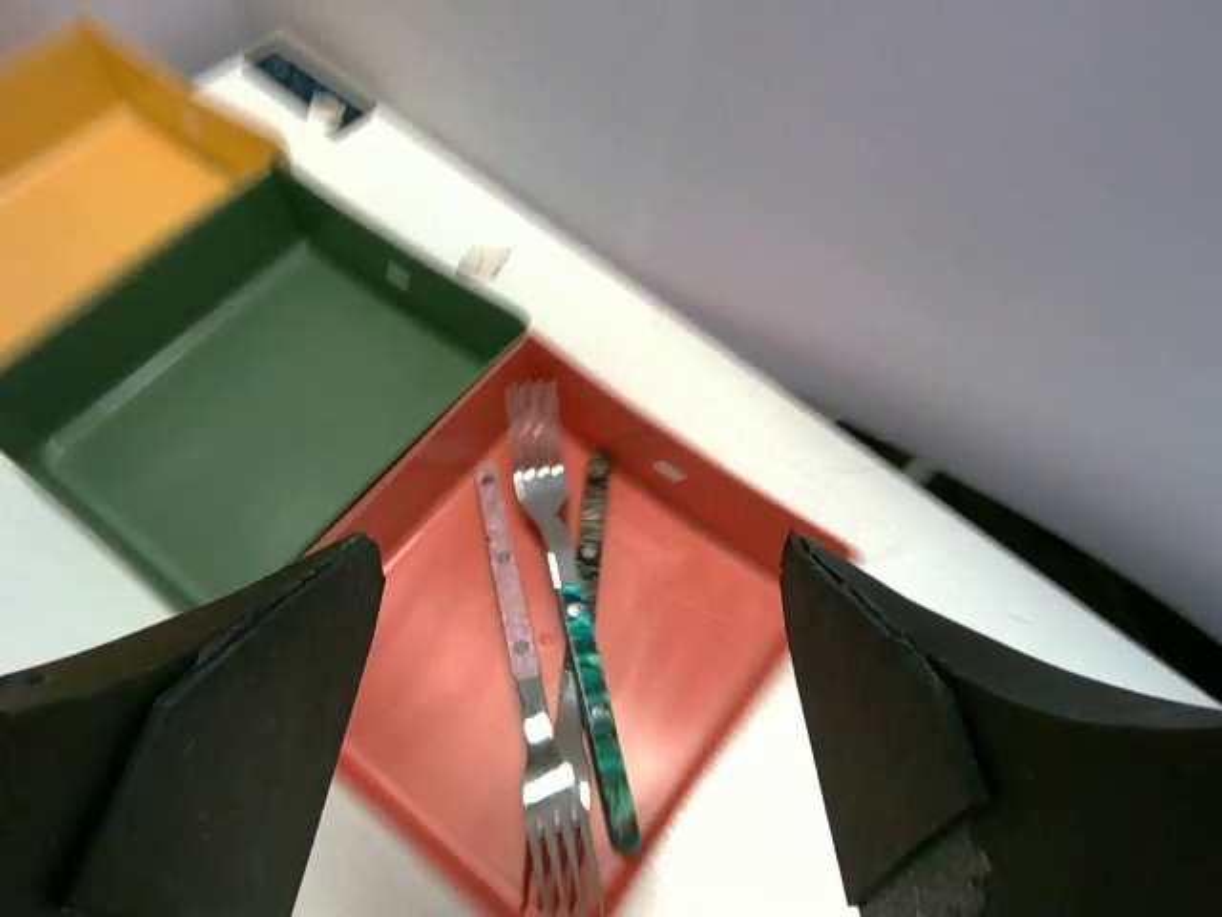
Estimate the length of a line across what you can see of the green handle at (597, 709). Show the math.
Real size ≈ 11.8 cm
Edges: (571, 585), (628, 853)
Size in pixels = sqrt((628 - 571)^2 + (853 - 585)^2) = 274 px
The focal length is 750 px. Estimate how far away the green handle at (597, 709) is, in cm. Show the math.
Distance from the camera = focal length * real size / size in pixels = 750 * 11.8 / 274 = 32.3 cm
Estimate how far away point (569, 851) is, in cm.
30.5
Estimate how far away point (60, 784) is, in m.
0.063
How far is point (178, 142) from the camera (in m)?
0.491
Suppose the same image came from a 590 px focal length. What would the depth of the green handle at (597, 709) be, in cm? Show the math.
Distance from the camera = focal length * real size / size in pixels = 590 * 11.8 / 274 = 25.4 cm
